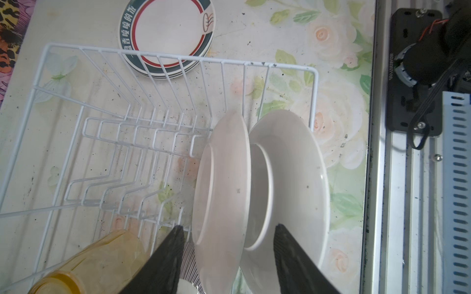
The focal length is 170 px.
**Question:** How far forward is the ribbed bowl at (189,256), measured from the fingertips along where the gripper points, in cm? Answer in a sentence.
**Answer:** Moving straight along its axis, the tool tip reaches the level of the ribbed bowl at (189,256) after 6.9 cm.

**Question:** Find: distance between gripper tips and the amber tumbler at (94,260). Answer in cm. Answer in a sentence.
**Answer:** Measured at the fingertips, my distance to the amber tumbler at (94,260) is 19.7 cm.

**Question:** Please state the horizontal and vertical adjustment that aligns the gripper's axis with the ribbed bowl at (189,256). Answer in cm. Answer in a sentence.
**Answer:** The alignment correction needed for the ribbed bowl at (189,256) in the gripper's frame is 5.0 cm to the left and 13.4 cm down.

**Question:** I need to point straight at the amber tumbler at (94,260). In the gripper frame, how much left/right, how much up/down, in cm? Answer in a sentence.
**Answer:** The alignment correction needed for the amber tumbler at (94,260) in the gripper's own frame is 15.4 cm to the left and 11.1 cm down.

